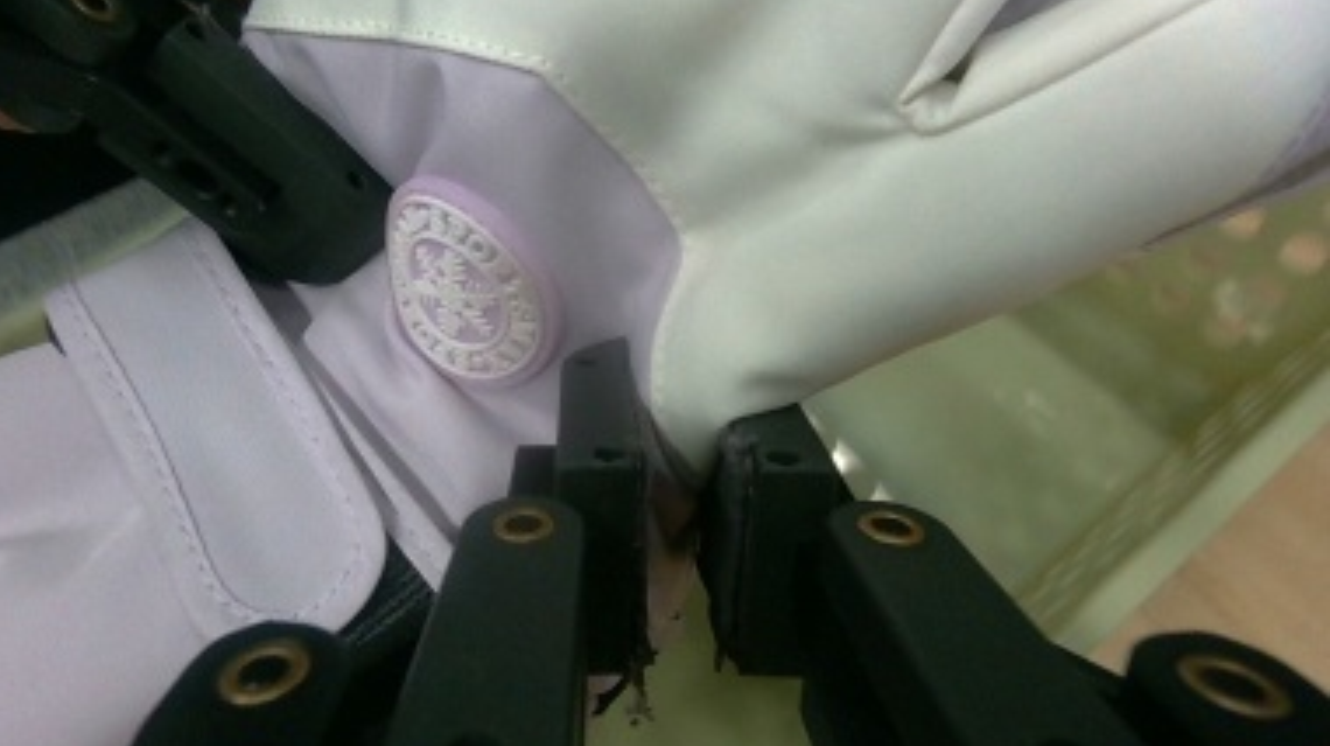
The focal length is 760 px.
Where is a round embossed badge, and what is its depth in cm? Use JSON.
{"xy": [470, 299], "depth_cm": 9.6}
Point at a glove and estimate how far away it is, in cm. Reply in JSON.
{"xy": [740, 159], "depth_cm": 8.0}
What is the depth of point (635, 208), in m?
0.087
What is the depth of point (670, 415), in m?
0.093
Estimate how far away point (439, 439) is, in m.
0.098
